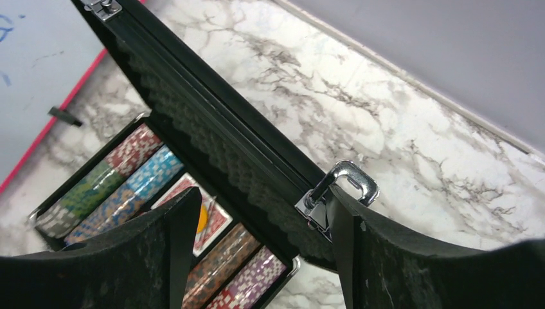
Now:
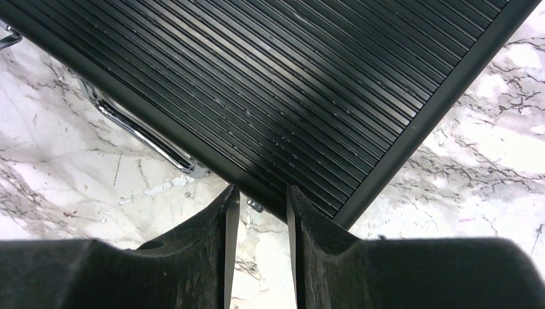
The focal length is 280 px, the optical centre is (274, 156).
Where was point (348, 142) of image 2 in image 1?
out of view
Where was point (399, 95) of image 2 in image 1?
out of view
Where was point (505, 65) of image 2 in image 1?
[294, 305]
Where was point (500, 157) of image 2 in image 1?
out of view
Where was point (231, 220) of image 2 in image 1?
on the gripper
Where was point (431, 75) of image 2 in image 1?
out of view
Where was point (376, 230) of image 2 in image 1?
out of view
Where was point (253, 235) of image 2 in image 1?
out of view
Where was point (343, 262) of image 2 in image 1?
on the gripper
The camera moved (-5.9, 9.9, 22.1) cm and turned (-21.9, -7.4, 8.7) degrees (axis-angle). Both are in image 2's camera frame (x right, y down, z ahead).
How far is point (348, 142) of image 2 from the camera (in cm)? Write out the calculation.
Same point in image 1: out of view, so can't triangulate
Estimated depth ~ 14.9 cm
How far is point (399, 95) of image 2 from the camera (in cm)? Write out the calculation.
Same point in image 1: out of view, so can't triangulate
Estimated depth ~ 14.5 cm
